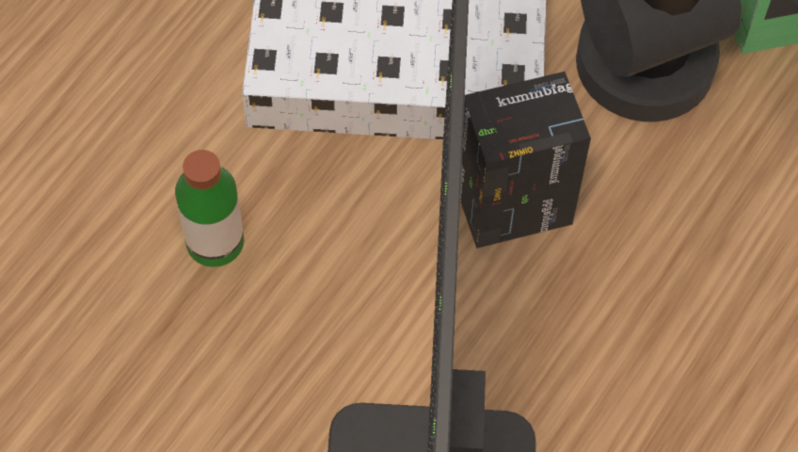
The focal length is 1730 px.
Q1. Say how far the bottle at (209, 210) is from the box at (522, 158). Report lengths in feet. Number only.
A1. 0.9

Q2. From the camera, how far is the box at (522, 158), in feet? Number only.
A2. 4.5

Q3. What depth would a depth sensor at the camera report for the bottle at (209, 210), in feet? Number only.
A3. 4.6

